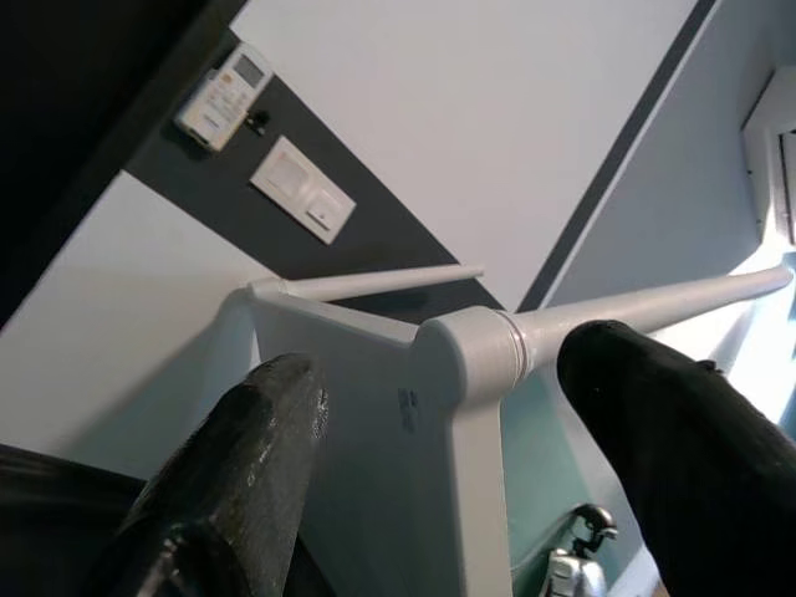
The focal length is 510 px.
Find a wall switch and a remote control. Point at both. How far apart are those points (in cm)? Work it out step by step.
Wall switch: pixel (302, 188), depth ≈ 68.0 cm
Remote control: pixel (223, 93), depth ≈ 57.0 cm
Offset across the image ≈ 10.8 cm
Depth offset = 68.0 − 57.0 = 11.0 cm
Straight-line distance = √(offset across the image² + depth offset²) = √(10.8² + 11.0²) = 15.4 cm
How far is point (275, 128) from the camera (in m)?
0.641
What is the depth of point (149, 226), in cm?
59.2
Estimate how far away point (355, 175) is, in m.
0.740
